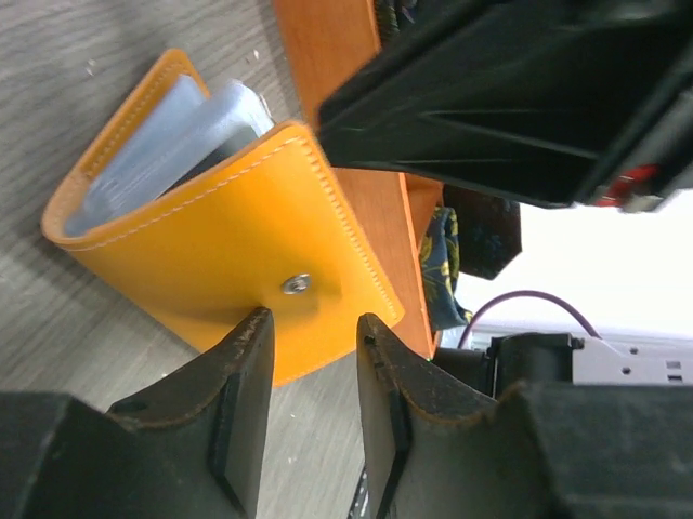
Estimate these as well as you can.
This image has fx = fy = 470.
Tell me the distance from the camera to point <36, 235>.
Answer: 11.8 centimetres
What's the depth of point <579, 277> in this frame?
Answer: 70.8 centimetres
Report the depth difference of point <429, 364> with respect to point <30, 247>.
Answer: -2.0 centimetres
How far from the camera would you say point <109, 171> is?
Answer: 13.3 centimetres
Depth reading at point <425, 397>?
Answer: 7.6 centimetres
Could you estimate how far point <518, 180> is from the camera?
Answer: 14.6 centimetres
